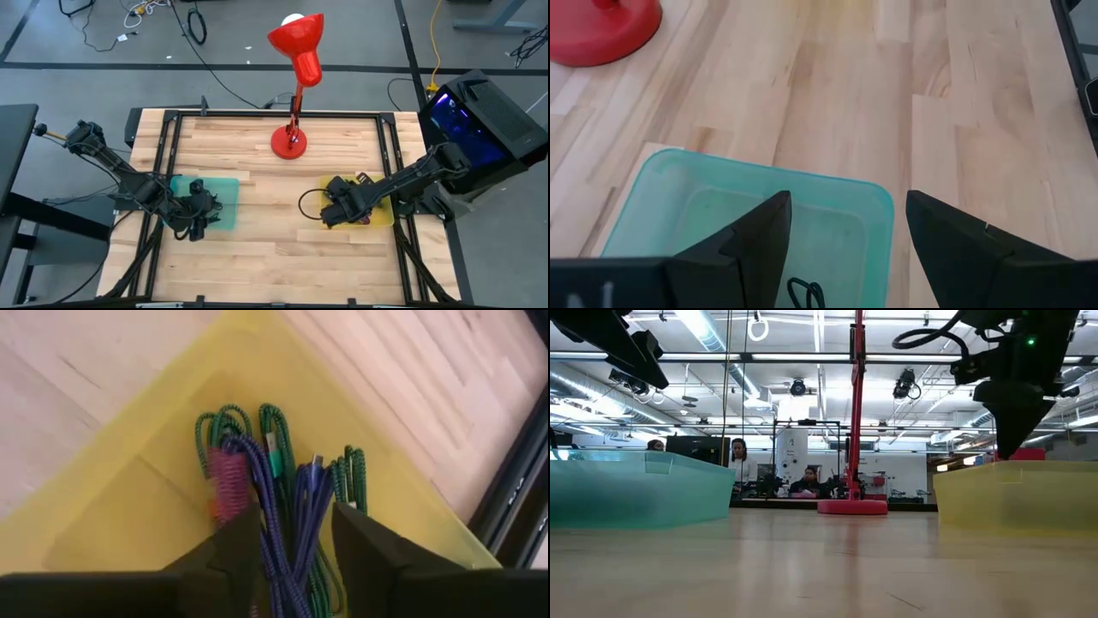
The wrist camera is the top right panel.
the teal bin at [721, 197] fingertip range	7.4 inches
